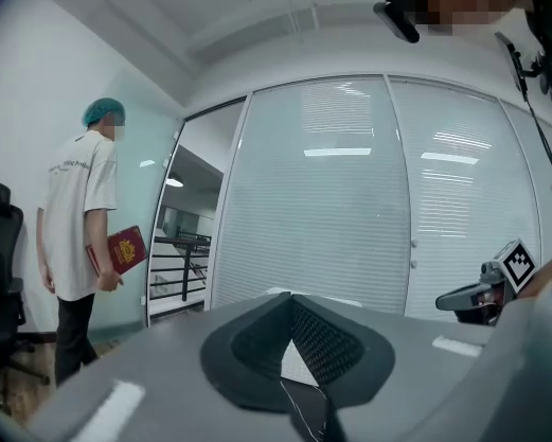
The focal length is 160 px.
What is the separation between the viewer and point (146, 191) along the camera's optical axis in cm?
135.4

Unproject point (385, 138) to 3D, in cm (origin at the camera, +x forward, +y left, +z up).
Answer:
(74.2, -62.8, 48.5)

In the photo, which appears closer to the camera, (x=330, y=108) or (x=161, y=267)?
(x=330, y=108)

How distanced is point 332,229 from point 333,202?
0.466ft

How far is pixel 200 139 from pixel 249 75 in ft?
3.50

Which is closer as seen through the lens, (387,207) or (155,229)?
(387,207)

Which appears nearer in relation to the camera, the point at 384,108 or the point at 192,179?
the point at 384,108

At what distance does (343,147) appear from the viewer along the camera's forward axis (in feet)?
2.72

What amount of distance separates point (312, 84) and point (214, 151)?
1708 mm

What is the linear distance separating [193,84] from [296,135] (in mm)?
1924

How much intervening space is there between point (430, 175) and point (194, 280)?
2.83 metres

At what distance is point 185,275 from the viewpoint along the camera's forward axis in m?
2.11

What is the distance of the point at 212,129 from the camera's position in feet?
6.36

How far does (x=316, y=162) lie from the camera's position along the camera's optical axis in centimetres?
87.7

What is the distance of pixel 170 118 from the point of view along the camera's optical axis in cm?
142.4

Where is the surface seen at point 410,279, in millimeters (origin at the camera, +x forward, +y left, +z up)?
(582, -627, -282)

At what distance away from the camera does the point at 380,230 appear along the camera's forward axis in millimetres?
691

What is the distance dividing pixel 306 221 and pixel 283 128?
669mm

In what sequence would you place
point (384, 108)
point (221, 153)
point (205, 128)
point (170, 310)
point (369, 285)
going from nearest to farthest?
1. point (369, 285)
2. point (384, 108)
3. point (170, 310)
4. point (205, 128)
5. point (221, 153)

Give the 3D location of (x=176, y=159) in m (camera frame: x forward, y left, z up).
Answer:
(1.802, 1.275, 0.770)

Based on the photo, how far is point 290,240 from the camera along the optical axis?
2.818ft

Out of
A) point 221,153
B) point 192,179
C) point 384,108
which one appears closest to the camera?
point 384,108

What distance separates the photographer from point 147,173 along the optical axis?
4.388ft
